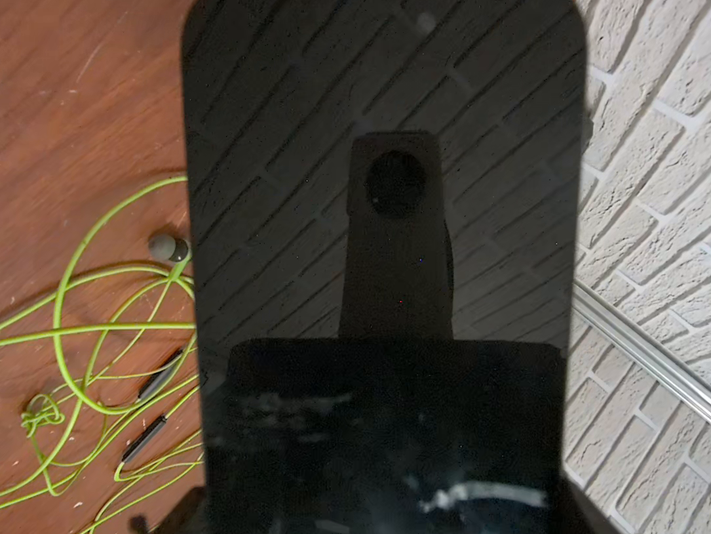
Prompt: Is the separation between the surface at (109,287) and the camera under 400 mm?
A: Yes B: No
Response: A

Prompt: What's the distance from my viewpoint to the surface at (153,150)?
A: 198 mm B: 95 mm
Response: A

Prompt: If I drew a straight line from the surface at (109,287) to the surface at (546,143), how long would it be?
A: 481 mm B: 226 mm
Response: B

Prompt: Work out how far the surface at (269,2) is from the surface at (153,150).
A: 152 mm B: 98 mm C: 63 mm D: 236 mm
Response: A

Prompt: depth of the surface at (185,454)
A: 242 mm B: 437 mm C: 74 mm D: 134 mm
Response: B

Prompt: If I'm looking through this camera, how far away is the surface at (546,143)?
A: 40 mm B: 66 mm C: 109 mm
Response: B

